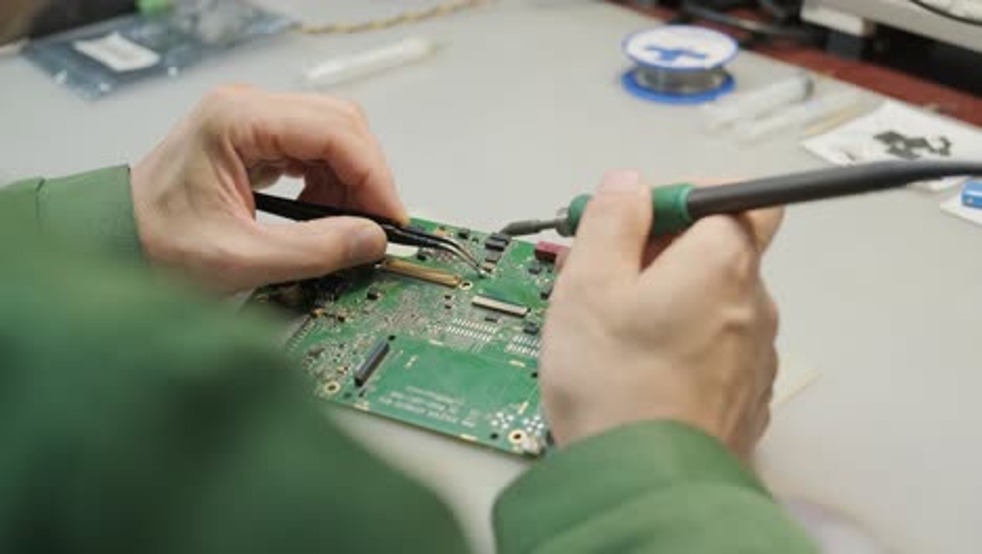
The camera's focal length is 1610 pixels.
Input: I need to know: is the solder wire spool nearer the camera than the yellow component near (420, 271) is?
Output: No
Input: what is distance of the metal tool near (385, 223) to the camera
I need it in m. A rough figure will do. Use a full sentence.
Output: The camera is separated from the metal tool near (385, 223) by 0.67 m.
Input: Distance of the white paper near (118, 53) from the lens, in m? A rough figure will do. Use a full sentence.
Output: The distance between the lens and the white paper near (118, 53) is 0.89 m.
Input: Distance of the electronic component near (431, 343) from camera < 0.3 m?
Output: No
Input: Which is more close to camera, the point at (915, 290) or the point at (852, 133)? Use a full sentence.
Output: Of the point at (915, 290) and the point at (852, 133), nearest the camera position is the point at (915, 290).
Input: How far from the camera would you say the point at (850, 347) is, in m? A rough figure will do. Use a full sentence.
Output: As far as I can tell, the point at (850, 347) is 0.65 m from the camera.
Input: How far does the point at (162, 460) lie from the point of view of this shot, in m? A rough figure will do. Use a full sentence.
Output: From the viewpoint of this photo, the point at (162, 460) is 0.39 m away.
